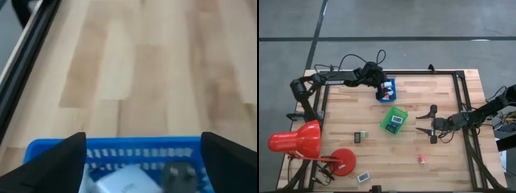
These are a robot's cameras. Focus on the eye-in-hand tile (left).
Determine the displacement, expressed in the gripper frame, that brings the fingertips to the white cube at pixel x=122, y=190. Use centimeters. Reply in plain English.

1.2 centimetres to the left, 6.6 centimetres down and 3.9 centimetres forward from the fingertips.

